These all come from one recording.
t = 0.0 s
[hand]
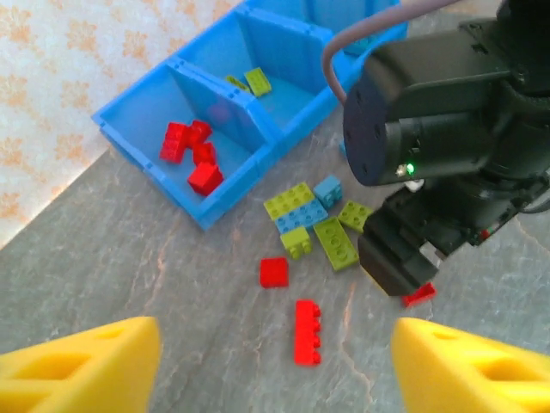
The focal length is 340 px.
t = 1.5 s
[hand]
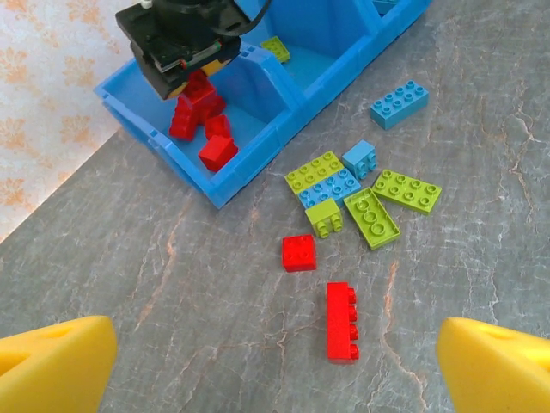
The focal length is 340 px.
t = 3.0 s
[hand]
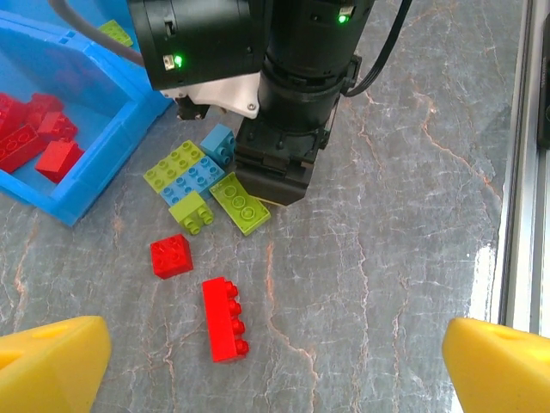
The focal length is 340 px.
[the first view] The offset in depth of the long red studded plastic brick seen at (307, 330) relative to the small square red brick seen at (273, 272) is -6 centimeters.
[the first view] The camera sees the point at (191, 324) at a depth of 41 centimeters.
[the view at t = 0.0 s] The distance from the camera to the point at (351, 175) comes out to 47 centimeters.
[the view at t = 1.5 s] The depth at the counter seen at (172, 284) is 39 centimeters.
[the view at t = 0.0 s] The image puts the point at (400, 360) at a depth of 9 centimeters.
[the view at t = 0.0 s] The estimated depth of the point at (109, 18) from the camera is 57 centimeters.
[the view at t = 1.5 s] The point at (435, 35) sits 48 centimeters from the camera.
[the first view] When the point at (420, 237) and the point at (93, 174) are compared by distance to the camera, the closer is the point at (420, 237).
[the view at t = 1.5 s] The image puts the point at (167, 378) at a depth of 33 centimeters.
